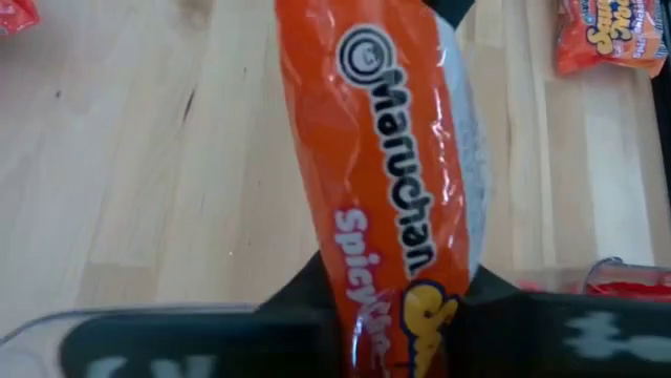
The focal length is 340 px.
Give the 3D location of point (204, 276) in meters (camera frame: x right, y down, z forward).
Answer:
(-0.088, 0.058, 0.230)

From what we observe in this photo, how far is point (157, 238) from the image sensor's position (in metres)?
0.23

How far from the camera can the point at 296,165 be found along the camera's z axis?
261 millimetres

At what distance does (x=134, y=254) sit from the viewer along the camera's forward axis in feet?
0.73

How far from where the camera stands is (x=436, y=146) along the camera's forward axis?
0.06 metres

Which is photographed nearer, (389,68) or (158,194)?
(389,68)

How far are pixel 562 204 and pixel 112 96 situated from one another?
386 millimetres

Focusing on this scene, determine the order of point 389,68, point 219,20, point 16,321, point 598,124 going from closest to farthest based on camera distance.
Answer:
point 389,68
point 16,321
point 219,20
point 598,124

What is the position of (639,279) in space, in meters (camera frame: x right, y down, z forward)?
(0.223, 0.065, 0.247)

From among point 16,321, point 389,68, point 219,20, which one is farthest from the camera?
point 219,20

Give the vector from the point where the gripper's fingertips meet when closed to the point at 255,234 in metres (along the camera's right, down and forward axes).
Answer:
(-0.067, 0.013, 0.134)

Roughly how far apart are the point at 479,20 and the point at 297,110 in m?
0.35

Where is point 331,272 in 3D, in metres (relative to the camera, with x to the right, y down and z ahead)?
(0.000, 0.015, 0.063)

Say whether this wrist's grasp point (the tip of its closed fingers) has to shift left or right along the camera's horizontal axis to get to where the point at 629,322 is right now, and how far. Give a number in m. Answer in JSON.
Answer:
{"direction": "right", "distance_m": 0.020}

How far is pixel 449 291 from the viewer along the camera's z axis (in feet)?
0.20

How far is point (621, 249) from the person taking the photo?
12.69 inches

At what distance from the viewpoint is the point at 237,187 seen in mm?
247

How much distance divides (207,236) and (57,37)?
176 millimetres

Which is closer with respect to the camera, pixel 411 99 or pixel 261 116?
pixel 411 99

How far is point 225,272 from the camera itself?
0.767 ft

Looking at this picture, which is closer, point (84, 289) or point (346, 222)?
point (346, 222)

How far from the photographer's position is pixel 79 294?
0.690 feet

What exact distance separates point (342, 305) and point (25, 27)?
0.30m

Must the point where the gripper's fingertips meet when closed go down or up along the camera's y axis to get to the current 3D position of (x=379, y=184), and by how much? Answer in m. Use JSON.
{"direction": "up", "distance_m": 0.020}

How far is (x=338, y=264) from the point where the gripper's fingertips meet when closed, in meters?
0.05

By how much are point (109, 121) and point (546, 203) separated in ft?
1.20

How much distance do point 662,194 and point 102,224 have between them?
508mm
